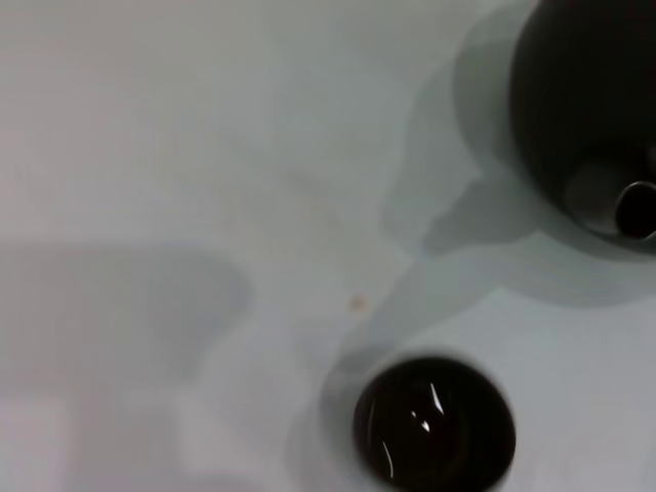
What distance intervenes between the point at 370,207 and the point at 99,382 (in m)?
0.121

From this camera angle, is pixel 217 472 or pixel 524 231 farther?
pixel 524 231

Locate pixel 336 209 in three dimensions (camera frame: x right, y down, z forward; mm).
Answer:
(6, -16, 252)

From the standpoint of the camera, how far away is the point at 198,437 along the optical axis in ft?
0.696

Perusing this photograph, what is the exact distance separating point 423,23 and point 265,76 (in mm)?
82

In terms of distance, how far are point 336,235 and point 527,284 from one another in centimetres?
8.1

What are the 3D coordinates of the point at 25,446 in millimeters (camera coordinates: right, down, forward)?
(-94, 63, 199)

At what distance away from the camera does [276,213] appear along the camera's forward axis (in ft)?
0.806

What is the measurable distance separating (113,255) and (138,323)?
0.027 meters

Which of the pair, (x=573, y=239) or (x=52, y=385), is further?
(x=573, y=239)

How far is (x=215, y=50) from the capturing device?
26.9 cm

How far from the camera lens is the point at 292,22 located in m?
0.280

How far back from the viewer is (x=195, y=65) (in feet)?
0.867

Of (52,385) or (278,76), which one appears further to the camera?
(278,76)

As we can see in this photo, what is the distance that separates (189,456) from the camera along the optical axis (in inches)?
8.24

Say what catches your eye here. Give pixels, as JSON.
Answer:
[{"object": "cup", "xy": [435, 425]}, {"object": "teapot", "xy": [589, 101]}]

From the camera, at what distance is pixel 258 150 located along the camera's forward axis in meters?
0.254

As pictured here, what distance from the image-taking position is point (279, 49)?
27.4 cm
